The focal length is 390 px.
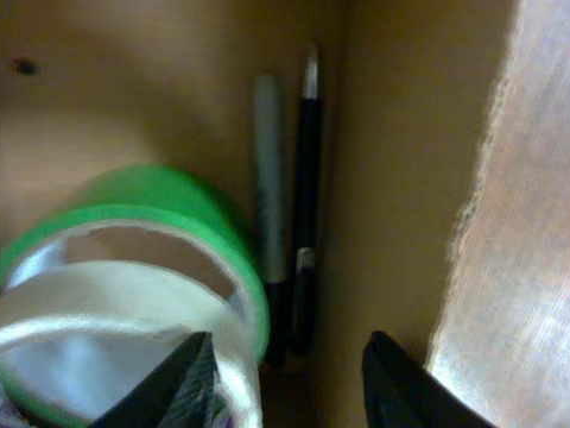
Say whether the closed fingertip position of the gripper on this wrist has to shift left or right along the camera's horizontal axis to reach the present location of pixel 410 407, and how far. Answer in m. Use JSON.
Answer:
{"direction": "right", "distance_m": 0.018}

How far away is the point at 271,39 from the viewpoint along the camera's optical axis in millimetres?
146

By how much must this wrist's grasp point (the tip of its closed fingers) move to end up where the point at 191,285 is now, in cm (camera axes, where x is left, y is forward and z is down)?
(3.0, 2.3, -1.2)

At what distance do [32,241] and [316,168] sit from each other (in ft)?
0.336

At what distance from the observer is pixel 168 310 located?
105mm

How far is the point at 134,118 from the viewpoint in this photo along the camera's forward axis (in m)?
0.150

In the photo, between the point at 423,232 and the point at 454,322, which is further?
the point at 454,322

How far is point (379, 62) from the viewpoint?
0.114 metres

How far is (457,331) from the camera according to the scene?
0.212m

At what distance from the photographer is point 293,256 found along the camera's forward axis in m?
0.175

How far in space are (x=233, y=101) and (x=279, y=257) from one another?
69mm

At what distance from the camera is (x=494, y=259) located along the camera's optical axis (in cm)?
19.8

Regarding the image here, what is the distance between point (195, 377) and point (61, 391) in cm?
9.1

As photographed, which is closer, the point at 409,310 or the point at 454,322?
the point at 409,310

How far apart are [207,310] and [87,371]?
6.8cm

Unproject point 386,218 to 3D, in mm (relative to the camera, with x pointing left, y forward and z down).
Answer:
(-28, 105, 1)

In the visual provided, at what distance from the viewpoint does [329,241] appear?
6.39 inches

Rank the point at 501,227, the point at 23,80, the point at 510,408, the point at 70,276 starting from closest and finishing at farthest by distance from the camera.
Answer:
the point at 70,276 < the point at 23,80 < the point at 501,227 < the point at 510,408

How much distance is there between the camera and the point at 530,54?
161mm

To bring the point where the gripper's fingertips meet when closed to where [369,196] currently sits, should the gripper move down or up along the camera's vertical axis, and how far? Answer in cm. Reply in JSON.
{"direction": "up", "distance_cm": 3.9}

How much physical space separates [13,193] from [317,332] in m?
0.139

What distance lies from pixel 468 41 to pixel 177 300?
0.309 feet

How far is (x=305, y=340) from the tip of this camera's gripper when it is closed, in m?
0.095

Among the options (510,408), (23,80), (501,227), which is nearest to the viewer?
(23,80)

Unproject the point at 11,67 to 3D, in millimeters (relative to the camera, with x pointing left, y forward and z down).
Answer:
(97, 139, -52)

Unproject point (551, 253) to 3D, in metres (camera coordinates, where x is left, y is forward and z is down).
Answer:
(-0.144, 0.201, 0.021)

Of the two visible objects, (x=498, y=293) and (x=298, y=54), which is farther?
(x=498, y=293)
